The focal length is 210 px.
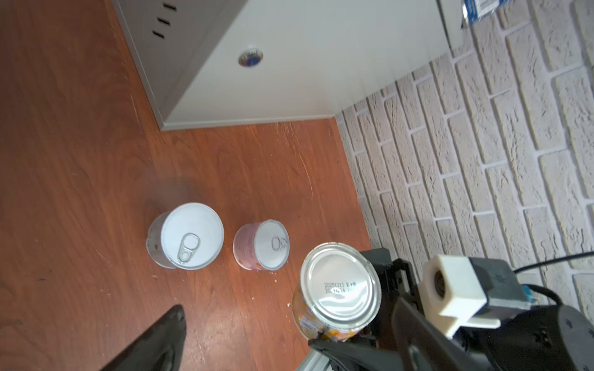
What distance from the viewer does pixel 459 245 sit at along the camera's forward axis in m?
0.629

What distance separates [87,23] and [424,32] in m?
0.481

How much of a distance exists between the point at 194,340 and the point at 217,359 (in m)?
0.048

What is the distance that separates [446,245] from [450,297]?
24.86 inches

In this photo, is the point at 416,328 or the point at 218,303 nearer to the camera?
the point at 416,328

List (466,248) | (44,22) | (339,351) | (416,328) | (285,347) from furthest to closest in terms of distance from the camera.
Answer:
(466,248) → (285,347) → (44,22) → (339,351) → (416,328)

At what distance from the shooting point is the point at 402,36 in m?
0.330

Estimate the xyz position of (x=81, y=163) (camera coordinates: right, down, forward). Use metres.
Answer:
(-0.249, -0.024, 0.235)

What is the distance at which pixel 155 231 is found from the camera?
244 millimetres

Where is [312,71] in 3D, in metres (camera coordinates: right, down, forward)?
(0.023, -0.159, 0.323)

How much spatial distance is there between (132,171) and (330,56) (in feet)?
0.991

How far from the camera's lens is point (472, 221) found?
598 mm

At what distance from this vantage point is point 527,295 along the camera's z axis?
0.456 ft

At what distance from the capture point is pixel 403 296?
204mm

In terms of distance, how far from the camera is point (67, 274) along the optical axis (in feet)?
0.681

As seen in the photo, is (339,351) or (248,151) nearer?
(339,351)

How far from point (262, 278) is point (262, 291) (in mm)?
20

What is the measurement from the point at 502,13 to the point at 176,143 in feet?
2.403

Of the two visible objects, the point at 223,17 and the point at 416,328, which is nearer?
the point at 416,328

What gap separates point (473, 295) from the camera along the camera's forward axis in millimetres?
134

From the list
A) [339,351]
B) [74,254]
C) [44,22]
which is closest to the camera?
[339,351]

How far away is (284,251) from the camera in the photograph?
1.169ft

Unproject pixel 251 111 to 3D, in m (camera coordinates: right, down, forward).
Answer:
(-0.083, -0.123, 0.378)
